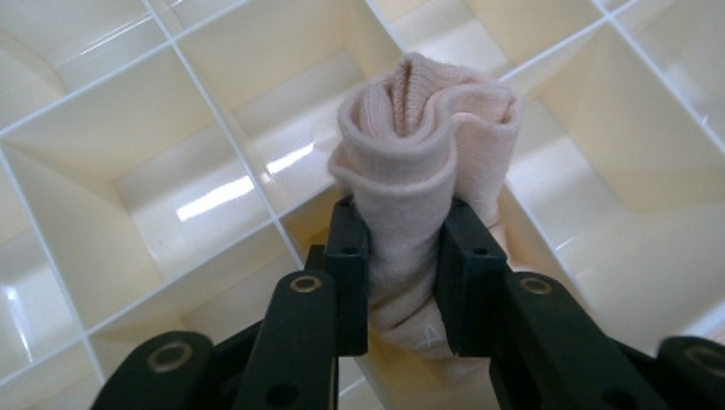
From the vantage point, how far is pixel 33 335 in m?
0.139

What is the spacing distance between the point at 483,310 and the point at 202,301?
10.4 cm

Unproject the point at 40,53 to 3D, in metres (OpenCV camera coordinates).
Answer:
(-0.134, -0.063, 0.153)

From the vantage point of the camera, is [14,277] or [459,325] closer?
[459,325]

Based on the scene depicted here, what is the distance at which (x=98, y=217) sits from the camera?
0.421 feet

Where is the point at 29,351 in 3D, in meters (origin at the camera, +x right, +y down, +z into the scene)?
(-0.125, 0.055, 0.138)

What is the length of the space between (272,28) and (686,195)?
0.148 meters

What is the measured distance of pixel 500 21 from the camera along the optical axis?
0.151 meters

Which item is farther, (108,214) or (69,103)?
(108,214)

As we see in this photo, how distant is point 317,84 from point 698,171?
13.6 centimetres

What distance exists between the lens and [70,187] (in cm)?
12.3

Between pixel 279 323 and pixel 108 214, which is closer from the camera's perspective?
pixel 279 323

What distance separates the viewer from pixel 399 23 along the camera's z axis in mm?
162

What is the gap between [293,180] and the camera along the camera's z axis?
15.0 centimetres

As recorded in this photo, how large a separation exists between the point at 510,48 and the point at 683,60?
2.77 inches

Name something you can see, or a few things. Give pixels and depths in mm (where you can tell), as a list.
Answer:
- rolled pale pink sock (426, 146)
- cream divided box (195, 171): 151 mm

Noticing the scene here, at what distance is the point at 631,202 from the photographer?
14.4cm

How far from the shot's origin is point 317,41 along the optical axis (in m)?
0.145
